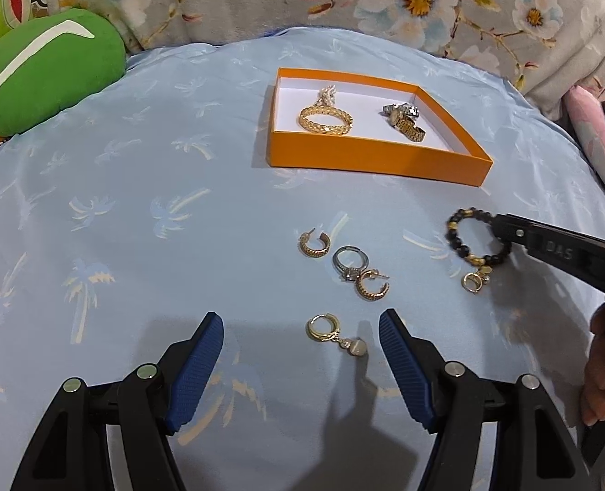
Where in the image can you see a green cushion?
[42, 70]

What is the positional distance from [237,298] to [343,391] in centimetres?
7.1

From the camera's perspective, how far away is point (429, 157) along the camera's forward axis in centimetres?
21.4

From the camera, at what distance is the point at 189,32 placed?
0.420 meters

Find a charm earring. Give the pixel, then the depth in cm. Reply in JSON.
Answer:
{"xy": [475, 278], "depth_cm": 16.3}

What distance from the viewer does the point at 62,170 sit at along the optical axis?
0.203 meters

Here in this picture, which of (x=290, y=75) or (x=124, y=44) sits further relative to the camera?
(x=124, y=44)

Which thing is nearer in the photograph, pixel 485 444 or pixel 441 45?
pixel 485 444

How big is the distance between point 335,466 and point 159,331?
0.346 ft

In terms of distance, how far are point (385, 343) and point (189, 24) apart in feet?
2.052

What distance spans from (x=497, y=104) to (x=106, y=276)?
0.631m

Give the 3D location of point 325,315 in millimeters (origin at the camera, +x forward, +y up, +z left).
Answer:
(140, -36, -12)

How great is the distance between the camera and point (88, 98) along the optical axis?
321 millimetres

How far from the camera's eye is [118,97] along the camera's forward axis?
317 millimetres

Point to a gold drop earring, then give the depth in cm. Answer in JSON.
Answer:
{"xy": [331, 335], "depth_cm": 13.3}

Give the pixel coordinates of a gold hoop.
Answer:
[314,244]

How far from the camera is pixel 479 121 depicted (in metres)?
0.361

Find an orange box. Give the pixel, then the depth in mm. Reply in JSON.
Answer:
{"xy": [372, 162], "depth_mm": 219}

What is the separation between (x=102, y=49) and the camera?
0.335m

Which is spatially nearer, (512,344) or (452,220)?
(512,344)

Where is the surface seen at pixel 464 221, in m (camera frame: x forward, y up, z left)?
(0.202, 0.019, -0.132)

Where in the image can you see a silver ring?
(349,262)

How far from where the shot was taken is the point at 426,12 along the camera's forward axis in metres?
0.388
